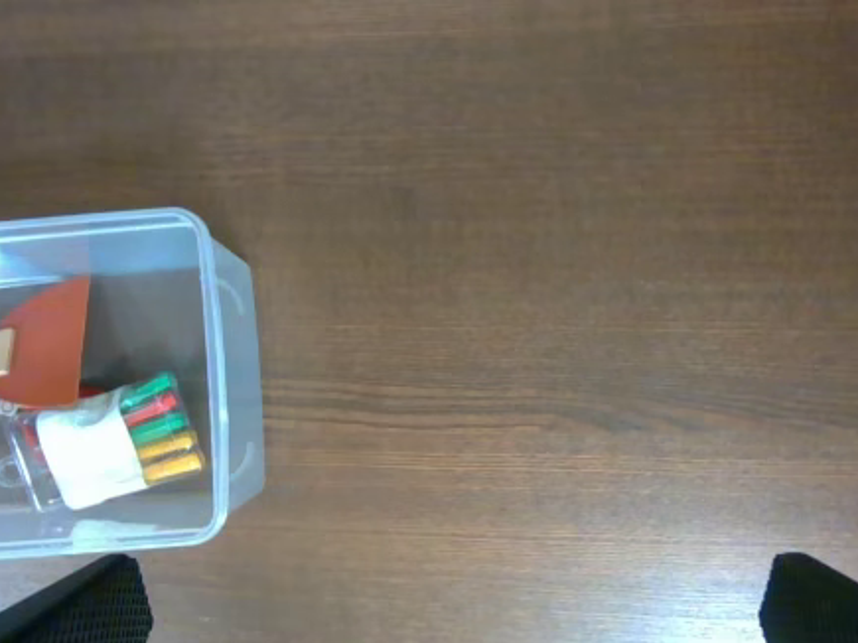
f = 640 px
gripper to the white label at (85, 442): go left or go right?
A) left
B) right
A

How far to the left or right of where the gripper is pointing is the orange scraper at (20, 361)?
A) left by 29 centimetres
B) right by 29 centimetres
A

